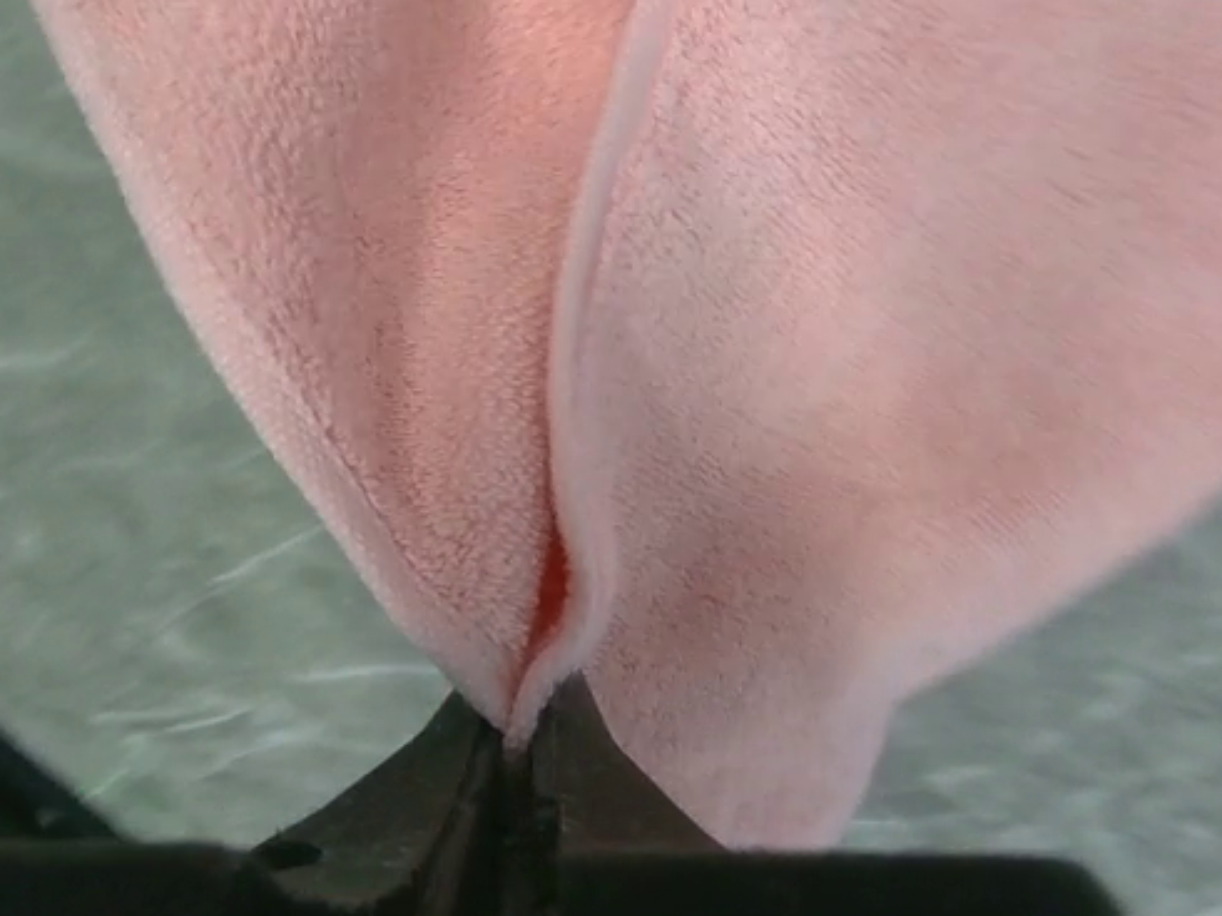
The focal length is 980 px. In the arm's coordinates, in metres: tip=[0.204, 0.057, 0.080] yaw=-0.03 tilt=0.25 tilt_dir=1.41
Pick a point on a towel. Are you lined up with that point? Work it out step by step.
Towel: at (727, 332)
Where the gripper would land: (529, 432)
Offset right in the image ≈ 0.035 m
Offset up in the image ≈ 0.036 m
Image right, in the arm's axes = (cos(yaw), sin(yaw)) = (cos(-0.03), sin(-0.03)) = (1.000, -0.030)
Image up, in the arm's axes = (-sin(yaw), cos(yaw)) = (0.030, 1.000)
Move = offset right × image right + offset up × image up = 0.035 × (1.000, -0.030) + 0.036 × (0.030, 1.000) = (0.036, 0.035) m
Goal = tip + move = (0.204, 0.057) + (0.036, 0.035) = (0.240, 0.092) m
Distance to move = √(0.036² + 0.035²) = 0.050 m
Lined up (within 0.02 m)? 0.050 ≥ 0.02, so no
